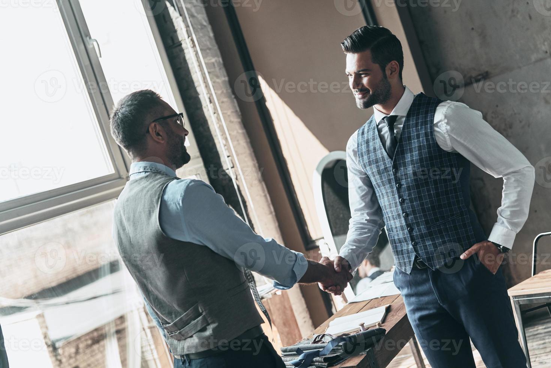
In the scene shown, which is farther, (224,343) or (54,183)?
(54,183)

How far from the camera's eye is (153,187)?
1.48 metres

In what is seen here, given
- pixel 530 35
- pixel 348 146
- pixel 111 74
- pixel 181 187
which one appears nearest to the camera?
pixel 181 187

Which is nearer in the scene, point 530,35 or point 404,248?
point 404,248

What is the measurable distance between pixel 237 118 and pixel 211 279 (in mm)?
2479

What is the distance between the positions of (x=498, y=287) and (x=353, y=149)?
657 millimetres

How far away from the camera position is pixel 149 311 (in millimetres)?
1646

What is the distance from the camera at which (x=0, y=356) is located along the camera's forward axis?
214 cm

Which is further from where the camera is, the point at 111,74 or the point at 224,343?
the point at 111,74

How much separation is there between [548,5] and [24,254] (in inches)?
123

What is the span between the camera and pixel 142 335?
3.06m

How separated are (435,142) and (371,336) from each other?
0.78m

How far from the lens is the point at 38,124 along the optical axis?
286cm

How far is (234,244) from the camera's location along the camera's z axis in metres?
1.46

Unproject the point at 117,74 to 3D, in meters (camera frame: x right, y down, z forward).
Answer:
(-1.07, -0.74, 3.34)

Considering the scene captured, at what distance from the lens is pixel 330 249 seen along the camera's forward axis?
3385 mm

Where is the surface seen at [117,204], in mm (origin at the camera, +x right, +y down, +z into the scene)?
(-510, 66, 1590)

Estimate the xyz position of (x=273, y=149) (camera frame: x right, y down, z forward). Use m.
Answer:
(-0.02, -0.27, 3.78)

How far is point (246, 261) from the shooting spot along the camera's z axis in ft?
4.93

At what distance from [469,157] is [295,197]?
228cm

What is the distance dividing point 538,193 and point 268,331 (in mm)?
1776

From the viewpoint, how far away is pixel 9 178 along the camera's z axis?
2.66 meters

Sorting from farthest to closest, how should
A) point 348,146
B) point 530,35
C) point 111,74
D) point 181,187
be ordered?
point 111,74, point 530,35, point 348,146, point 181,187
